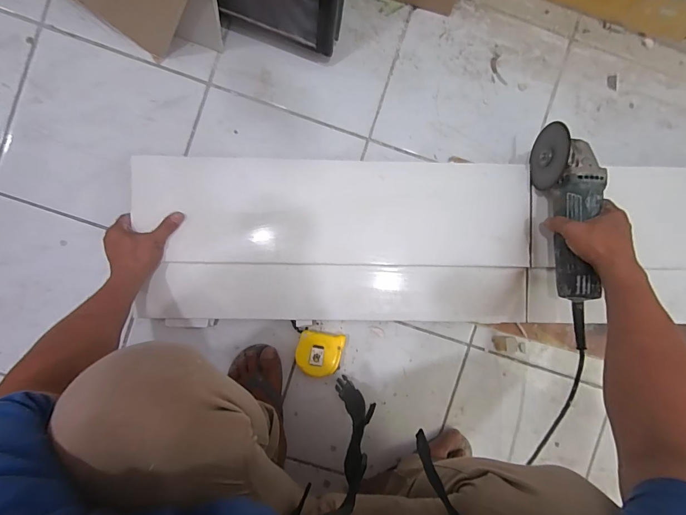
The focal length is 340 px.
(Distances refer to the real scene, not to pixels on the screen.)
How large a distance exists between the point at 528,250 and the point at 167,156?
2.065ft

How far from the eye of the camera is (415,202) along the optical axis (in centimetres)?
57.7

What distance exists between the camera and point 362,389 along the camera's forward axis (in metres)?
0.625

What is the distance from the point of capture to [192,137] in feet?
1.966

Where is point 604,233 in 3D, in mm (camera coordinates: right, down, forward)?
(344, -31, 448)

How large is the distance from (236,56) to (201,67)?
63 mm

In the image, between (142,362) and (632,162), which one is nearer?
(142,362)

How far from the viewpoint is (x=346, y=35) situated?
60.1 centimetres

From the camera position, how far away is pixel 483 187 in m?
0.574

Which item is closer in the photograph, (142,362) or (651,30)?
(142,362)

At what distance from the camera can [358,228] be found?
1.915 ft

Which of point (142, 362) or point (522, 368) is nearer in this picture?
point (142, 362)

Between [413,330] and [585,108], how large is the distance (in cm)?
51.5

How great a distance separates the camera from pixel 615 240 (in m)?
0.437

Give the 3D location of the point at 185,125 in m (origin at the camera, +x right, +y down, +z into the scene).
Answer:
(-0.276, -0.232, 0.598)

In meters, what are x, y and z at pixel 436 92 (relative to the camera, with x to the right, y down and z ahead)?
(0.169, -0.297, 0.613)

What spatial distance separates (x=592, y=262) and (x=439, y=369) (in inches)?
12.13

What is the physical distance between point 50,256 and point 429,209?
64.4cm

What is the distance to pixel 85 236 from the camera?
59.3cm

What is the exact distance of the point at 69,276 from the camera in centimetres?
60.4

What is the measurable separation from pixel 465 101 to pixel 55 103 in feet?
2.348
